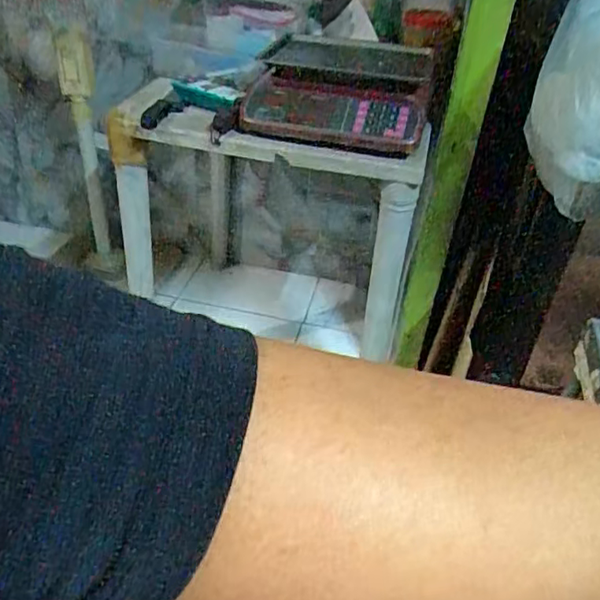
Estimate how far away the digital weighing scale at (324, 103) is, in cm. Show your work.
Edges: (245, 93), (427, 120)
Physical span ~ 36.4 cm
Span in pixels = sqrt((427 - 245)**2 + (120 - 93)**2) = 184 px
Focal length ~ 590 px
Depth = focal length * physical span / span in pixels = 590 * 36.4 / 184 = 116.7 cm
